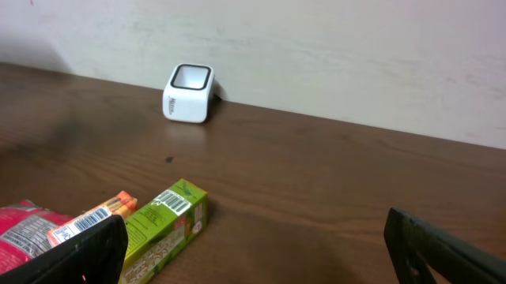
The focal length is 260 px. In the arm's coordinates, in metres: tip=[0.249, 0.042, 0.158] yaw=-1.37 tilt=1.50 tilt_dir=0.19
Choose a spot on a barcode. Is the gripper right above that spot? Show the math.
Barcode: at (172, 200)
Where the gripper would land: below the image
Error right in the image ≈ -0.066 m
Error up in the image ≈ 0.122 m
Image right, in the arm's axes = (cos(yaw), sin(yaw)) = (cos(-1.37), sin(-1.37)) = (0.199, -0.980)
Image up, in the arm's axes = (-sin(yaw), cos(yaw)) = (0.980, 0.199)
Move = error right × image right + error up × image up = -0.066 × (0.199, -0.980) + 0.122 × (0.980, 0.199) = (0.106, 0.089) m
Goal = tip + move = (0.249, 0.042) + (0.106, 0.089) = (0.355, 0.131) m
Distance to move = √(0.106² + 0.089²) = 0.138 m
Lined up (within 0.02 m)? 0.138 ≥ 0.02, so no
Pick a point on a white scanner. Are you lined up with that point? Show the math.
White scanner: at (188, 87)
Where the gripper would land: below the image
Error right in the image ≈ -0.112 m
Error up in the image ≈ 0.409 m
Image right, in the arm's axes = (cos(yaw), sin(yaw)) = (cos(-1.37), sin(-1.37)) = (0.199, -0.980)
Image up, in the arm's axes = (-sin(yaw), cos(yaw)) = (0.980, 0.199)
Move = error right × image right + error up × image up = -0.112 × (0.199, -0.980) + 0.409 × (0.980, 0.199) = (0.379, 0.191) m
Goal = tip + move = (0.249, 0.042) + (0.379, 0.191) = (0.628, 0.233) m
Distance to move = √(0.379² + 0.191²) = 0.424 m
Lined up (within 0.02 m)? 0.424 ≥ 0.02, so no
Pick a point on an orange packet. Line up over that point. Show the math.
Orange packet: at (120, 205)
Where the gripper would land: below the image
Error right in the image ≈ -0.114 m
Error up in the image ≈ 0.116 m
Image right, in the arm's axes = (cos(yaw), sin(yaw)) = (cos(-1.37), sin(-1.37)) = (0.199, -0.980)
Image up, in the arm's axes = (-sin(yaw), cos(yaw)) = (0.980, 0.199)
Move = error right × image right + error up × image up = -0.114 × (0.199, -0.980) + 0.116 × (0.980, 0.199) = (0.091, 0.135) m
Goal = tip + move = (0.249, 0.042) + (0.091, 0.135) = (0.340, 0.177) m
Distance to move = √(0.091² + 0.135²) = 0.163 m
Lined up before moving (within 0.02 m)? 0.163 ≥ 0.02, so no
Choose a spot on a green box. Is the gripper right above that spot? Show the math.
Green box: at (166, 224)
Where the gripper would land: below the image
Error right in the image ≈ -0.065 m
Error up in the image ≈ 0.093 m
Image right, in the arm's axes = (cos(yaw), sin(yaw)) = (cos(-1.37), sin(-1.37)) = (0.199, -0.980)
Image up, in the arm's axes = (-sin(yaw), cos(yaw)) = (0.980, 0.199)
Move = error right × image right + error up × image up = -0.065 × (0.199, -0.980) + 0.093 × (0.980, 0.199) = (0.078, 0.082) m
Goal = tip + move = (0.249, 0.042) + (0.078, 0.082) = (0.327, 0.124) m
Distance to move = √(0.078² + 0.082²) = 0.113 m
Lined up (within 0.02 m)? 0.113 ≥ 0.02, so no
